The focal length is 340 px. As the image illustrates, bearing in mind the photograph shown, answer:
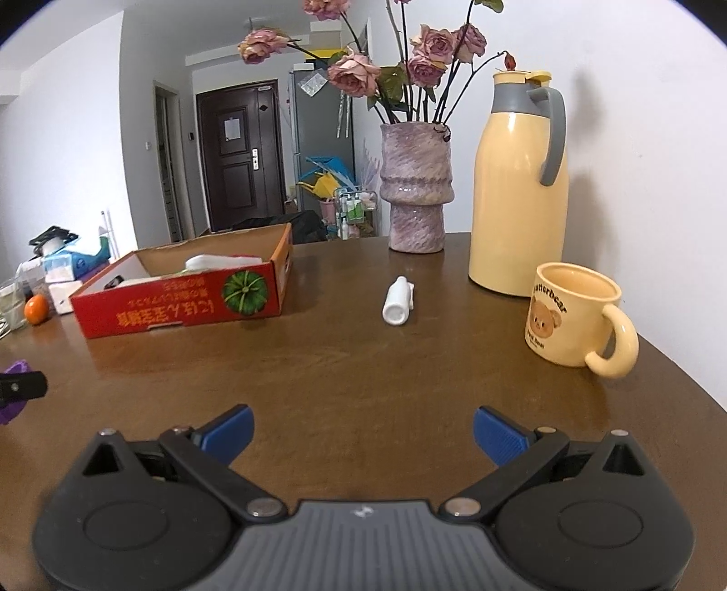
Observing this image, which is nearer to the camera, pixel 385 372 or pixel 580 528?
pixel 580 528

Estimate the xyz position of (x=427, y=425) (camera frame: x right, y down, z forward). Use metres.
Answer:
(0.047, 0.074, 0.247)

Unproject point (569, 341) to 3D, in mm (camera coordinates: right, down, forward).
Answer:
(195, 12, 281)

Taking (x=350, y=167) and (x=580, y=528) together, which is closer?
(x=580, y=528)

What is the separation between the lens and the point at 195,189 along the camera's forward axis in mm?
3889

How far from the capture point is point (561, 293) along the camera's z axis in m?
0.270

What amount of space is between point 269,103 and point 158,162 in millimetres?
1907

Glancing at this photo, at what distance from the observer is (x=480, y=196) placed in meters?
0.425

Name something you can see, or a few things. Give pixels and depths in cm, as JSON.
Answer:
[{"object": "yellow thermos jug", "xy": [518, 191], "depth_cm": 37.1}, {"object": "yellow bear mug", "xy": [574, 314], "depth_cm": 26.7}]

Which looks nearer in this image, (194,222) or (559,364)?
(559,364)

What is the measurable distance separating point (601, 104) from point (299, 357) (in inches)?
23.13

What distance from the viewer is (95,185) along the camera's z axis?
200.3 centimetres

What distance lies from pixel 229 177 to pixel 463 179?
14.031 feet

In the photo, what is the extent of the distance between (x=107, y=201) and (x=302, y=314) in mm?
2914

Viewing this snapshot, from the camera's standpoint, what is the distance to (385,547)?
0.046m

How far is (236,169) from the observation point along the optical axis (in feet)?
13.584

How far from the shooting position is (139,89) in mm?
2020

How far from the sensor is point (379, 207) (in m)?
2.062
